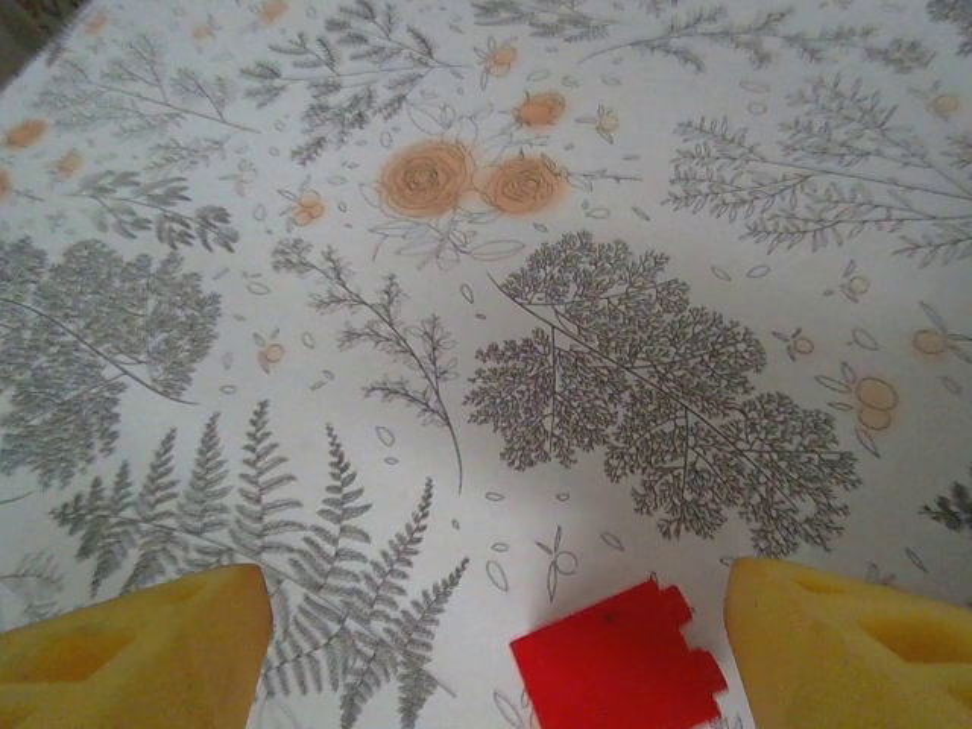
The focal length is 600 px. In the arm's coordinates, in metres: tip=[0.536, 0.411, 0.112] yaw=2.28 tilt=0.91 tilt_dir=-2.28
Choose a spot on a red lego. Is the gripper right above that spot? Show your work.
Red lego: pixel (618, 667)
Spot straight below the gripper: (555, 617)
Gap right in the image ≈ 0.017 m
Gap up in the image ≈ -0.012 m
Image right, in the arm's axes = (cos(yaw), sin(yaw)) = (cos(2.28), sin(2.28)) = (-0.651, 0.759)
Image up, in the arm's axes = (-sin(yaw), cos(yaw)) = (-0.759, -0.651)
Move = gap right × image right + gap up × image up = 0.017 × (-0.651, 0.759) + (-0.012) × (-0.759, -0.651) = (-0.002, 0.021) m
Target = tip + move = (0.536, 0.411) + (-0.002, 0.021) = (0.534, 0.432) m
Length of the move = √((-0.002)² + 0.021²) = 0.021 m
Lined up (within 0.02 m)? 0.021 ≥ 0.02, so no
